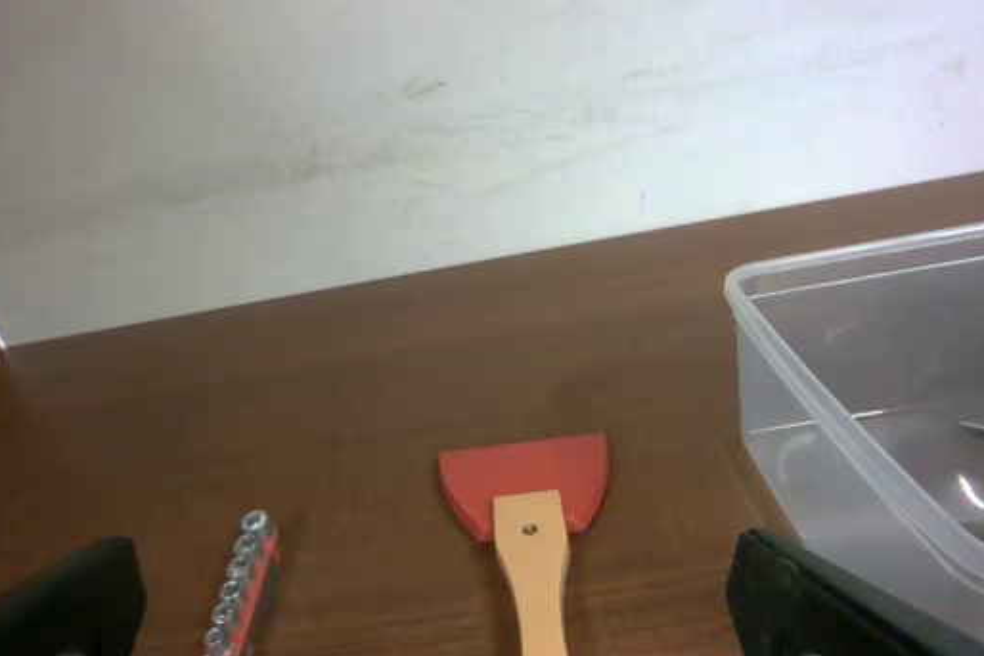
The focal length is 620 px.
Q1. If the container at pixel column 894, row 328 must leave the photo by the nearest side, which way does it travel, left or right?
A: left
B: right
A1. B

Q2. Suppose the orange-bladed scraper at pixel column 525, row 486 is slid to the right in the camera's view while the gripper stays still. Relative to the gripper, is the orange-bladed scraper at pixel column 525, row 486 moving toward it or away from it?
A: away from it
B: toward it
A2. A

